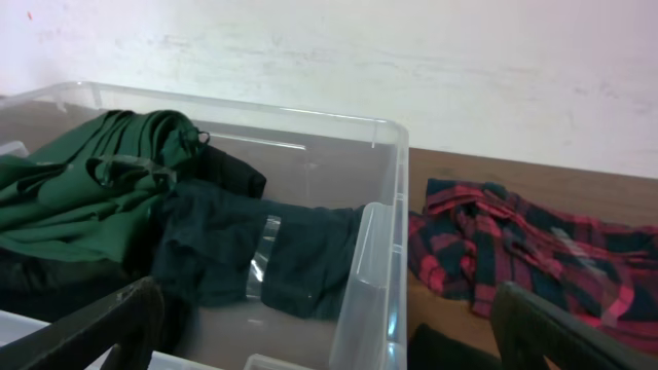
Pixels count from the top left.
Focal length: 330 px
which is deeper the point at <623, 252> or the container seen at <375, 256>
Farther: the point at <623, 252>
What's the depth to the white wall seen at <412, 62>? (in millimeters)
It's 533 mm away.
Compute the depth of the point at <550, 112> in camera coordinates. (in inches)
The point at <550, 112> sits about 21.1 in away.
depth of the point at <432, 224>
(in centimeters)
36.2 cm from the camera.
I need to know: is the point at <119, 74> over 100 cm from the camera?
no
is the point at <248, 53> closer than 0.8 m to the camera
yes
